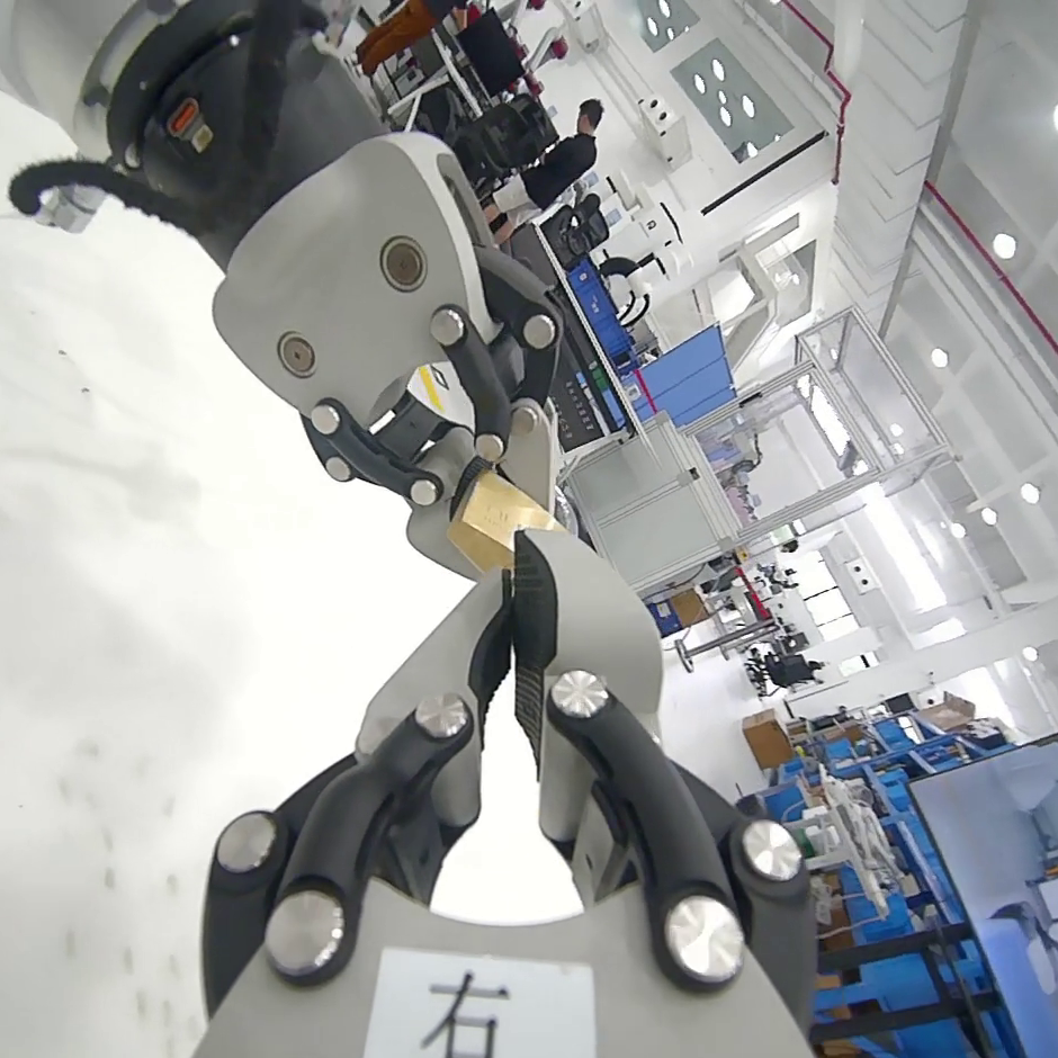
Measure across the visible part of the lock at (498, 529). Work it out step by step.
True size ~ 2.6 cm
Edge pixels: (472, 563), (527, 494)
Size in pixels = sqrt((527 - 472)**2 + (563 - 494)**2) = 88 px
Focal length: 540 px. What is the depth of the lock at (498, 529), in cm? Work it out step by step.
Depth = focal length * true size / size in pixels = 540 * 2.6 / 88 = 16.0 cm
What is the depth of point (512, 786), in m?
0.450
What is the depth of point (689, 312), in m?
6.282
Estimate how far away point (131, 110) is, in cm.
11.0
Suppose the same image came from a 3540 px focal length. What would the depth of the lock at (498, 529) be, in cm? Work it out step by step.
Depth = focal length * true size / size in pixels = 3540 * 2.6 / 88 = 104.6 cm
